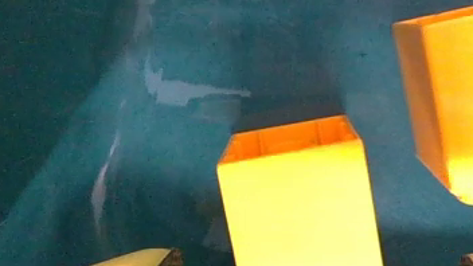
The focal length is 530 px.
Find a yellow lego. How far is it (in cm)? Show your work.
Position in the image: (293, 180)
Opposite edges: (232, 240), (373, 214)
Apparent size = √((373 - 232)² + (240 - 214)²) = 143 px
True size ≈ 3.1 cm
Distance = focal length · true size / apparent size = 530 · 3.1 / 143 = 11.5 cm
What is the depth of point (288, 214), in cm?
11.4
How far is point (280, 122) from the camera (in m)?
0.145
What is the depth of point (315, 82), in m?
0.144
